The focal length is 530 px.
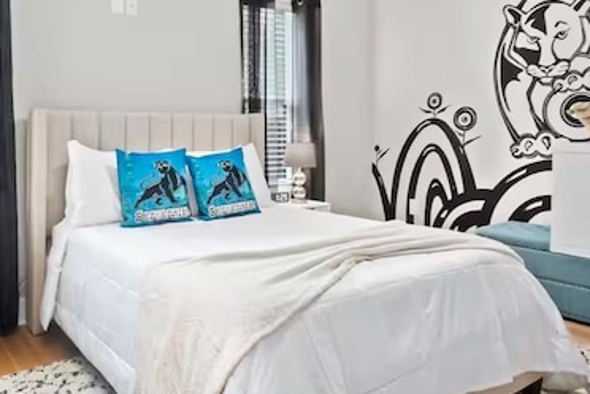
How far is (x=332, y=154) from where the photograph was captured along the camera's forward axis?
4.88 meters

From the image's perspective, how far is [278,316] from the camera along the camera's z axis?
1.58m

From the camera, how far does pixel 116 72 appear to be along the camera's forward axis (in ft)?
11.2

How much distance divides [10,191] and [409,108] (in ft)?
11.0

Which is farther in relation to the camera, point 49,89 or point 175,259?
point 49,89

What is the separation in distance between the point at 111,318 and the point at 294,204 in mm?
2118

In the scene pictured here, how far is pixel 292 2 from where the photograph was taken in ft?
14.4

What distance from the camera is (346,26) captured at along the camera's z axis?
4.86 meters

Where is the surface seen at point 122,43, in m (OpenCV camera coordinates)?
(-1.16, -1.03, 3.42)

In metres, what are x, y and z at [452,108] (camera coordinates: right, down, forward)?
(1.29, -0.74, 4.51)

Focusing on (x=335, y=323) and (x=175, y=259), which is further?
(x=175, y=259)

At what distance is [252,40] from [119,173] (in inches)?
67.7

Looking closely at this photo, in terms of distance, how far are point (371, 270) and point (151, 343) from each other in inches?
31.9

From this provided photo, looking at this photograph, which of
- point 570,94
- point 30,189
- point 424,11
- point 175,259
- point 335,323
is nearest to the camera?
point 335,323

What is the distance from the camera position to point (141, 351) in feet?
6.22

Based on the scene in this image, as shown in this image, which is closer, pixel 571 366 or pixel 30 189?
pixel 571 366

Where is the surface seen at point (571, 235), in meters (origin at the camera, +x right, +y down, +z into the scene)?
(0.55, 0.07, 1.15)

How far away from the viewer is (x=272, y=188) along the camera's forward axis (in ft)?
14.5

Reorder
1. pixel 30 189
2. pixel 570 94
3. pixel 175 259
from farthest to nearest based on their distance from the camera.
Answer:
pixel 570 94, pixel 30 189, pixel 175 259

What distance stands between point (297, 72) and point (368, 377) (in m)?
3.14

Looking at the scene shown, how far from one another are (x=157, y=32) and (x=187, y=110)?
59 centimetres

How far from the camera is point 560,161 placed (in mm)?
1187

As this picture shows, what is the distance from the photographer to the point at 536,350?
229 centimetres
